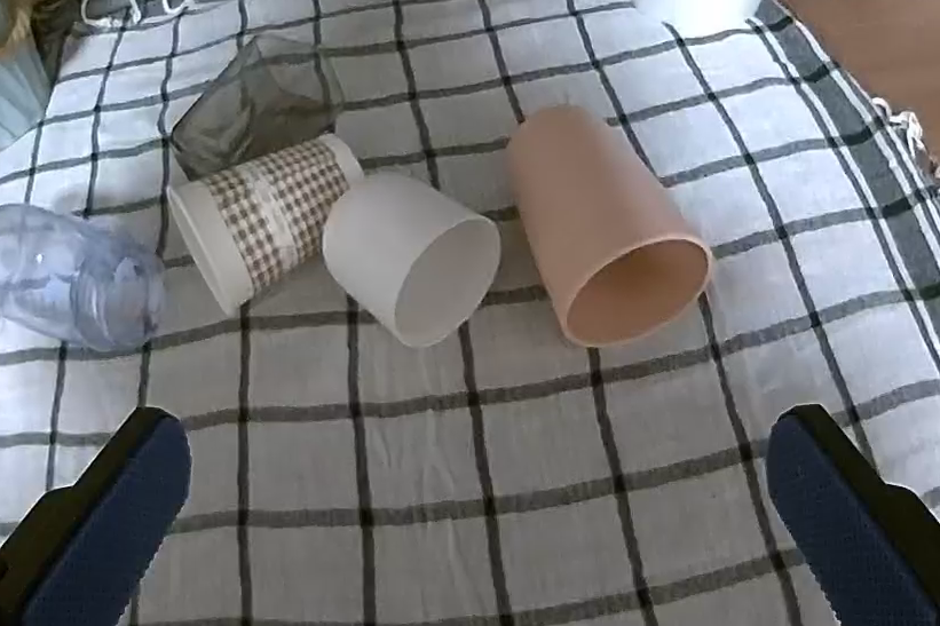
1. If the pink cup at [615, 293] were nudged away from the picture's centre line, which way would it travel, right or left?
Right.
2. Which way would a fan aimed from the pink cup at [615, 293] at the patterned paper cup at [252, 221] push the air, left or right as seen by the camera?
Left.
3. Taking horizontal pixel position as a number rising toward the right, does the white cup at [418, 256] score higher than the patterned paper cup at [252, 221]?
Yes.
